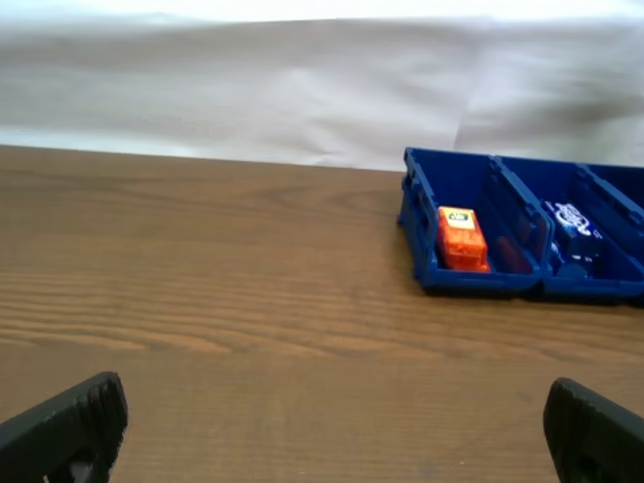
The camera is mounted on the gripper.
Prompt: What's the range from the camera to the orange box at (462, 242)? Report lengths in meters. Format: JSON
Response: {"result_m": 0.393}

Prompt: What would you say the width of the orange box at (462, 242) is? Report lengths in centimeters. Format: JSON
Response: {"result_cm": 4.2}

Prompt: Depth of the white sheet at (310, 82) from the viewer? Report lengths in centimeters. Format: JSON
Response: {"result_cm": 56.2}

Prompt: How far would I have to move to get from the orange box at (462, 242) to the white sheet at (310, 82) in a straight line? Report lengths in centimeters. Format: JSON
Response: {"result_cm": 30.3}

